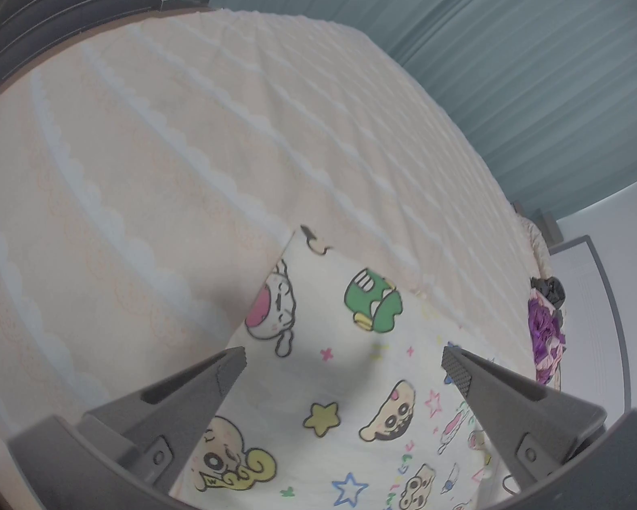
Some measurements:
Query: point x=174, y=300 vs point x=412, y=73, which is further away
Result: Point x=412, y=73.
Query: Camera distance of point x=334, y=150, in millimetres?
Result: 224 mm.
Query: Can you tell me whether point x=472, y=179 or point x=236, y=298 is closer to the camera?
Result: Point x=236, y=298.
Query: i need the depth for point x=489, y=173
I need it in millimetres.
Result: 824 mm.
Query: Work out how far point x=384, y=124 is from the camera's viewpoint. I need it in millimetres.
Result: 327 mm.
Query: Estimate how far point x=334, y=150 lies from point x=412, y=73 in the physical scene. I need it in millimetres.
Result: 1319 mm.
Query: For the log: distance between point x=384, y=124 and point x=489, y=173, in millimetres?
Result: 924 mm.
